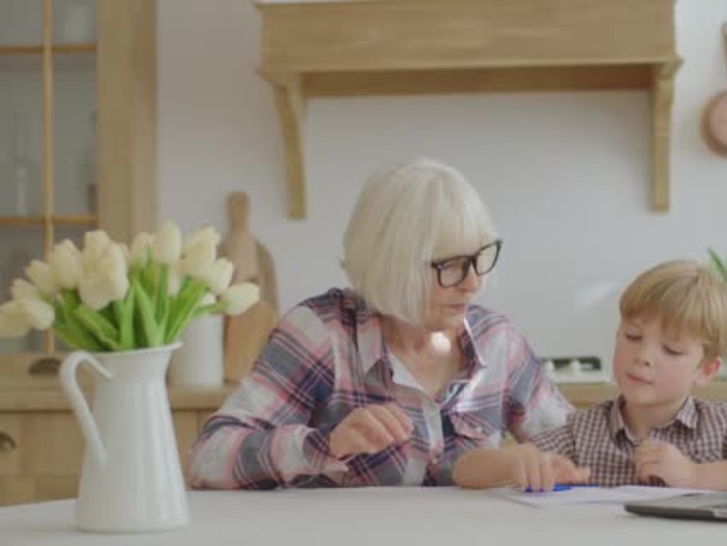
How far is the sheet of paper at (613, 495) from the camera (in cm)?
193.8
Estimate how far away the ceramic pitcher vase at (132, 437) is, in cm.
170.2
